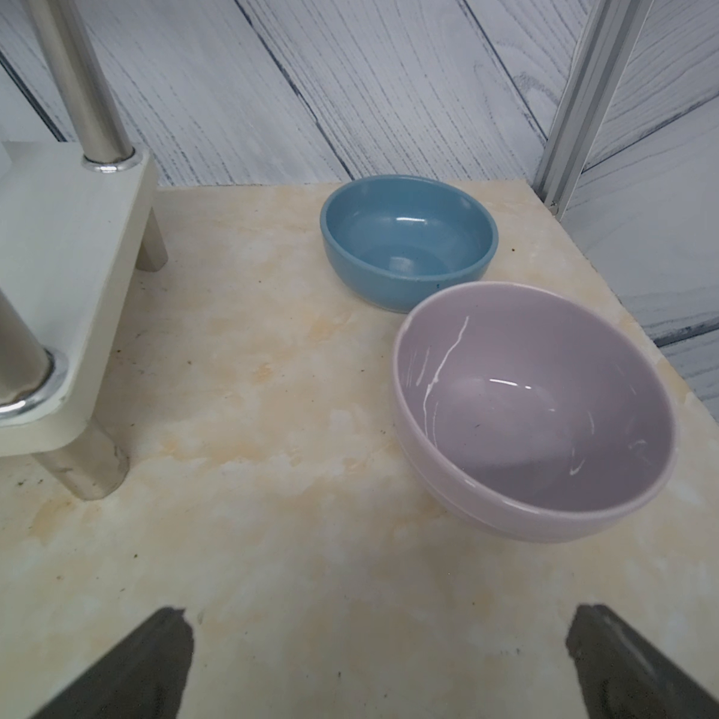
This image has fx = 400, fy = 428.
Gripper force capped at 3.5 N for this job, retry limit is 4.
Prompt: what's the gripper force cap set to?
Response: The gripper force cap is 3.5 N.

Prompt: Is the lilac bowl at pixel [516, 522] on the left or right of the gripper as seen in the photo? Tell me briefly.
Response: Confirmed: right.

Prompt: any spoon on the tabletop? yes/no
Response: No, no spoon there.

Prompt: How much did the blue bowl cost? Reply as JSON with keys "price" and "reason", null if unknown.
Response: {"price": null, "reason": "can't tell the price from a photo"}

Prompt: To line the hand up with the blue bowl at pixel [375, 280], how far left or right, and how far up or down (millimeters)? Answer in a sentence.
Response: The offset is 6 mm to the left and 34 mm up.

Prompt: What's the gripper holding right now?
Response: Nothing, the jaws are open and empty.

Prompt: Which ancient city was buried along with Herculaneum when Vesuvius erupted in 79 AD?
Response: Pompeii was buried in that eruption.

